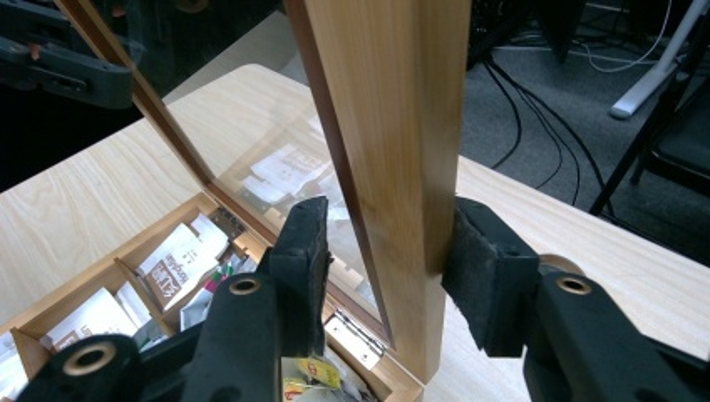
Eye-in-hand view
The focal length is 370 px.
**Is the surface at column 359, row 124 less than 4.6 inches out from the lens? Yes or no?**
yes

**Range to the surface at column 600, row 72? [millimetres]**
That's 1577 millimetres.

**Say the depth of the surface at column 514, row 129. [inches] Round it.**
The depth is 55 inches.

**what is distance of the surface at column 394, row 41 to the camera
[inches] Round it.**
About 2 inches from the camera.

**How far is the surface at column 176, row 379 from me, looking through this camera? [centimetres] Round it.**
6 centimetres, roughly.

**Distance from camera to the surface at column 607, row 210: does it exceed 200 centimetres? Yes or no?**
no

